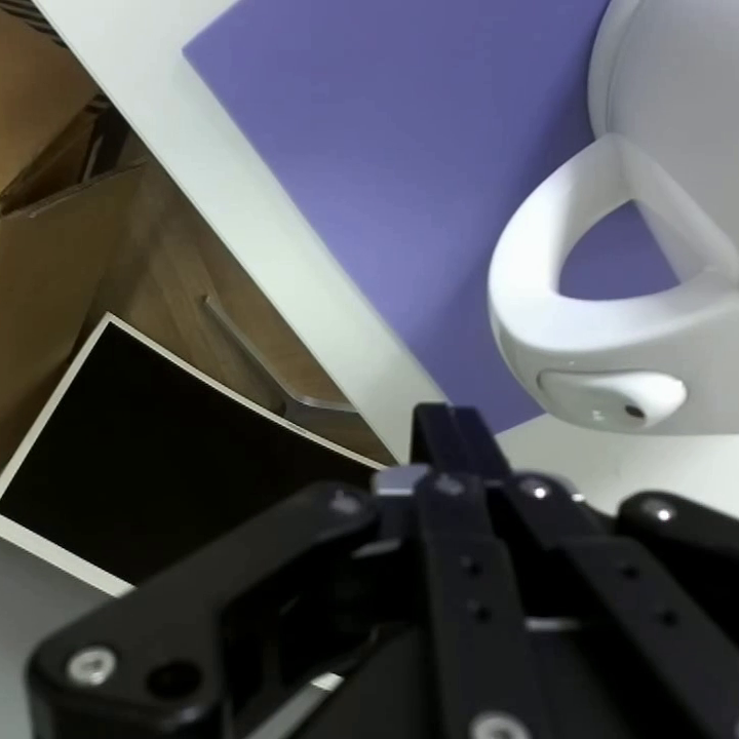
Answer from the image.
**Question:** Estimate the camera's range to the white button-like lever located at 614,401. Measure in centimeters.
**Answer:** About 19.2 cm.

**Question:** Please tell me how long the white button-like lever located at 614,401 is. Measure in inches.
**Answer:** About 1.4 in.

